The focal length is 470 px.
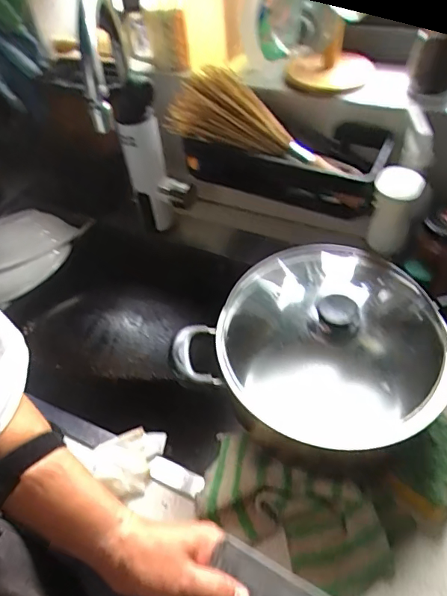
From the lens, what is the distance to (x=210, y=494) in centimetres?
52.0

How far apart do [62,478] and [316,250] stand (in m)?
0.389

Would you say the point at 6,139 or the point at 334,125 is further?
the point at 6,139

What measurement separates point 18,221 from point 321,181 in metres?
0.543

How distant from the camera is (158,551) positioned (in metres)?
0.400

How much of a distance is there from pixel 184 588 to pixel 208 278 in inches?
20.04

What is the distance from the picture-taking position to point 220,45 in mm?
829

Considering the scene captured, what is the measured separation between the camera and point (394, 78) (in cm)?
74.4

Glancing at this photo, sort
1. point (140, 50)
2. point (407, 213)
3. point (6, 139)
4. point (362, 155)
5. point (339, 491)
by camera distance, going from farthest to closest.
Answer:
1. point (6, 139)
2. point (140, 50)
3. point (362, 155)
4. point (407, 213)
5. point (339, 491)

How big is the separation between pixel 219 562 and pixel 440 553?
0.798 feet

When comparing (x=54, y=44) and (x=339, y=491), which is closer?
(x=339, y=491)

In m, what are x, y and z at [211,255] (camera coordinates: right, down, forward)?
(-0.022, -0.074, 0.831)

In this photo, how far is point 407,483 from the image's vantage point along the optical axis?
0.491m

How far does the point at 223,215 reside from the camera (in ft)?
3.010

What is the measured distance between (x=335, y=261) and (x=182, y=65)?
398mm

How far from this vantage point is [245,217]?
0.917 m

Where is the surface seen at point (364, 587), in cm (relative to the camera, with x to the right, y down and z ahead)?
(14.0, 28.9, 47.2)

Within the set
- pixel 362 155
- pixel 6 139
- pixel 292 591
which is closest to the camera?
pixel 292 591

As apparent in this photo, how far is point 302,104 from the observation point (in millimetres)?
725

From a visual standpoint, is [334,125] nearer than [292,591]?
No

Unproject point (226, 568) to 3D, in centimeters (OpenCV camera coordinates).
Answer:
(0.2, 23.6, 41.2)

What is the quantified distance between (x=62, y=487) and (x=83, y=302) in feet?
1.090

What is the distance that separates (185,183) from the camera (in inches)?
31.65
